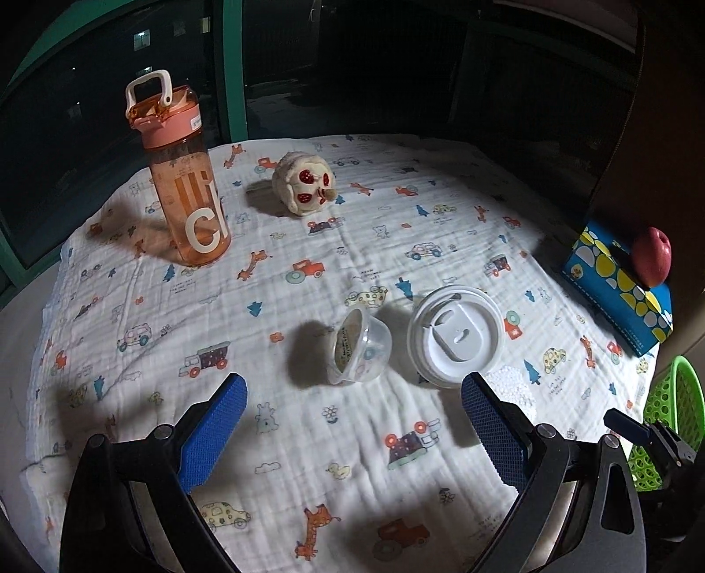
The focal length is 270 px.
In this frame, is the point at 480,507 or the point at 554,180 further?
the point at 554,180

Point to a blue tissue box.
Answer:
[617, 282]

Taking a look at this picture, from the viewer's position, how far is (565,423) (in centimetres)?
19.9

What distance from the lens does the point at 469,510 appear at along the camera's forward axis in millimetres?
158

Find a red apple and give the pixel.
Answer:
(652,258)

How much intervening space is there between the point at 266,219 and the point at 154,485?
0.371m

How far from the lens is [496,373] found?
0.699ft

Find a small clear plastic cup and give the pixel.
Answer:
(359, 348)

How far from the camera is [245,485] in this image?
16.6 cm

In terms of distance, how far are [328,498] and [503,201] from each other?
0.565 metres

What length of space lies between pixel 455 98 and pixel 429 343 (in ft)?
2.430

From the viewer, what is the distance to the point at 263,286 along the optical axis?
0.290m

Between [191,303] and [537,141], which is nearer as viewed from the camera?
[191,303]

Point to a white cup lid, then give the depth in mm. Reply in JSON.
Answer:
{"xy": [456, 335], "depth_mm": 215}

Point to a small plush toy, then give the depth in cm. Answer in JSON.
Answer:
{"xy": [304, 183], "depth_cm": 32.5}

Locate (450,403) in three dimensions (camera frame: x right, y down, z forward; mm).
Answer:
(89, 93, 222)

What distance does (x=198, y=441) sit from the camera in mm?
67

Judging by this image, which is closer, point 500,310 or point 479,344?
point 479,344

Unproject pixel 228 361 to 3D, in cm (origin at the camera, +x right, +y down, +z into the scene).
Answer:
(-11.6, 5.8, 23.3)

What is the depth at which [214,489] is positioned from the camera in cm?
15.8

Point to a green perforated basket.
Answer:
(662, 399)

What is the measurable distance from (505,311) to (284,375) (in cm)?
25.7

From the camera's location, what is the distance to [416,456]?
0.626 feet
